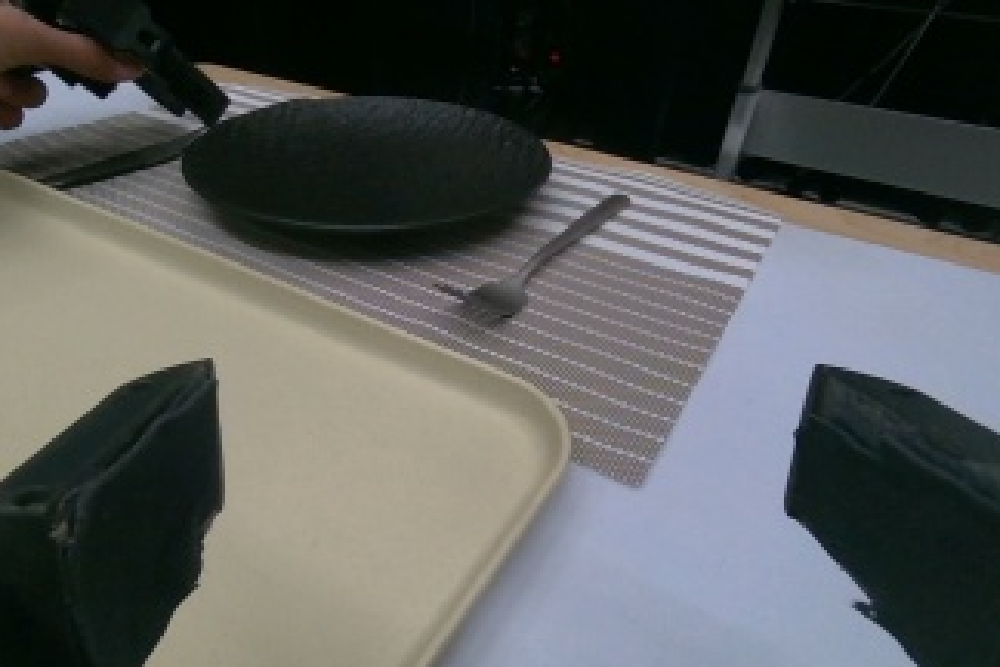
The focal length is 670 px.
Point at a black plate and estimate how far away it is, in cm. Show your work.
Position in the image: (350, 165)
Edges: (183, 165), (550, 165)
Size in pixels = 550 - 183 = 367 px
Actual size ≈ 20.3 cm
Depth = focal length · actual size / size in pixels = 670 · 20.3 / 367 = 37.1 cm
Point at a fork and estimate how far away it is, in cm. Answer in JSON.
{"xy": [495, 301], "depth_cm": 29.9}
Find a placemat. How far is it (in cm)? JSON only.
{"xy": [612, 338], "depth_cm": 28.3}
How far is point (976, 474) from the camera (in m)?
0.065
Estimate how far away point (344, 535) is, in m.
0.196
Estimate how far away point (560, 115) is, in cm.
193.5
